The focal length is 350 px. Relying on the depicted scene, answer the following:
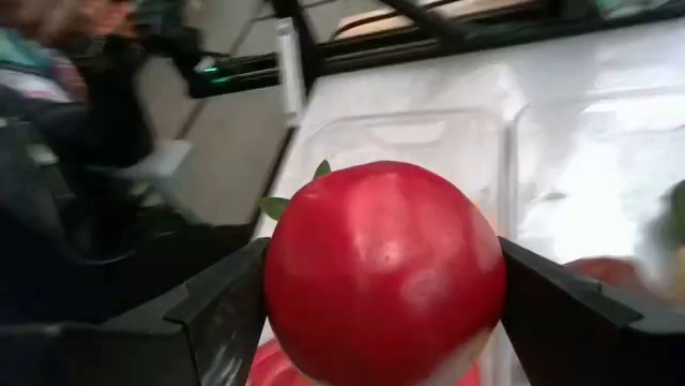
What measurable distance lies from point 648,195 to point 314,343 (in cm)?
34.3

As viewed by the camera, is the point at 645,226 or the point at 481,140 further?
the point at 481,140

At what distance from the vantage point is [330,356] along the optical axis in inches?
2.92

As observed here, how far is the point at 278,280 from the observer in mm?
82

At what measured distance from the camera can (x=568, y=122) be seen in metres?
0.364

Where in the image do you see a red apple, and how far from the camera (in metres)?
[382, 271], 0.071 metres

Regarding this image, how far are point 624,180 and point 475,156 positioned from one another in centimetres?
13.2

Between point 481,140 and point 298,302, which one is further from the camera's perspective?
point 481,140

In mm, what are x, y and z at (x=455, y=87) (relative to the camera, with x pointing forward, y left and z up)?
(460, -145, 141)

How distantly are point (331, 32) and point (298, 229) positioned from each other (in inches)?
24.97

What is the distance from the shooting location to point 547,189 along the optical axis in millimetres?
327

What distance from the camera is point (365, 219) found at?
7.6cm

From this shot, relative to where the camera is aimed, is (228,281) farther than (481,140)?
No

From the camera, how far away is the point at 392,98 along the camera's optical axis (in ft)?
1.612

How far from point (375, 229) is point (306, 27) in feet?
1.750

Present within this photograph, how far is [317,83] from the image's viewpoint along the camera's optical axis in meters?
0.584

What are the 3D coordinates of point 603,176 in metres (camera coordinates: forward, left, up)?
(0.316, -0.235, 0.017)

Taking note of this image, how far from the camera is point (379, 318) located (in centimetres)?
7.1
